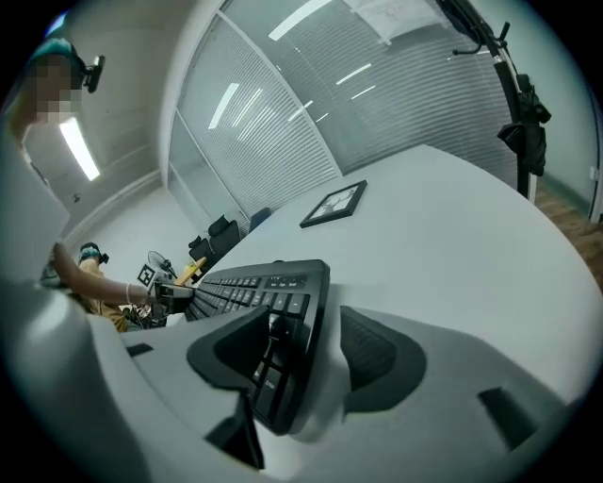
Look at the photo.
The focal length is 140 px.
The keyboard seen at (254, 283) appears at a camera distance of 140 millimetres.
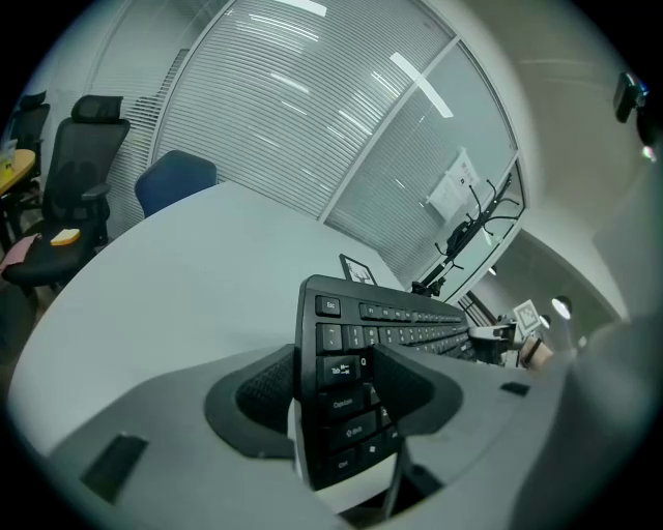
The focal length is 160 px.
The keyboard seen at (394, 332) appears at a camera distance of 126 millimetres.
